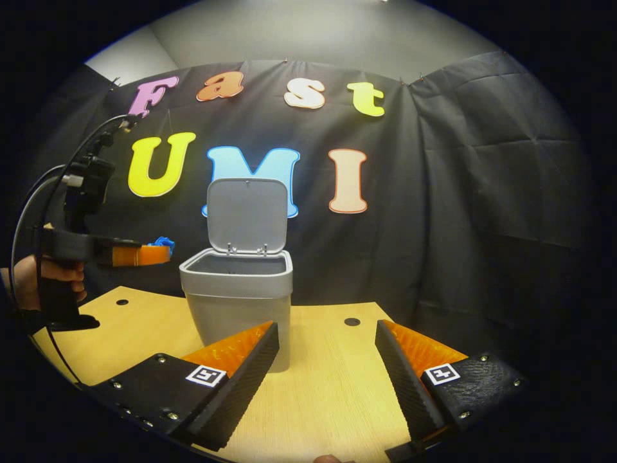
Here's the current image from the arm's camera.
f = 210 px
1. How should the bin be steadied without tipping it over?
Hold its sides gently and keep it upright.
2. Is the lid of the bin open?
Yes, it is open.
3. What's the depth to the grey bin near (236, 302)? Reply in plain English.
Approximately 31.7 cm.
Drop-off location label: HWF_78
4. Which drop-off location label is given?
HWF_78
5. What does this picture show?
A small grey bin with its lid raised stands on a wooden table between gripper jaws, with colourful letters on a black curtain behind and another gripper holding something blue at the left.
